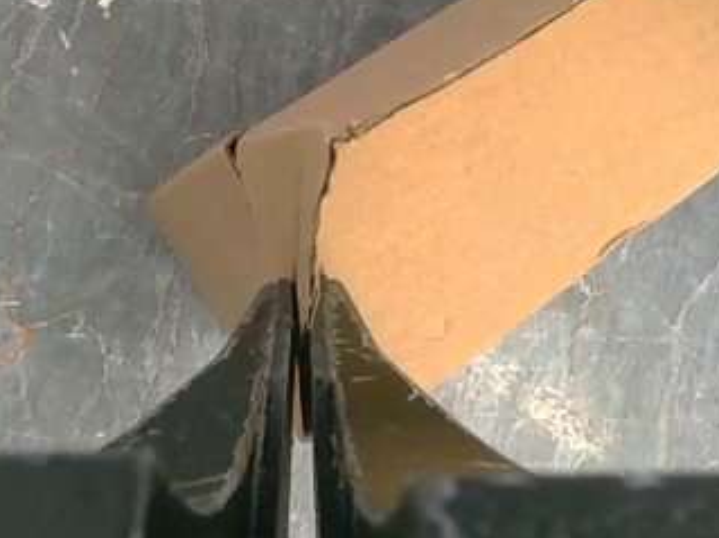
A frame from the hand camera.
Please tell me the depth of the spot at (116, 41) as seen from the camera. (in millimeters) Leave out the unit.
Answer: 337
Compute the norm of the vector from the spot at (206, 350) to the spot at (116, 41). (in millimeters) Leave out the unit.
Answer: 126
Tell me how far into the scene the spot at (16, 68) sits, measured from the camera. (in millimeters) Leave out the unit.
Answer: 326
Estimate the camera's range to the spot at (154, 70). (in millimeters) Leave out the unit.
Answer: 341
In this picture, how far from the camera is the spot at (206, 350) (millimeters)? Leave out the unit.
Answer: 341
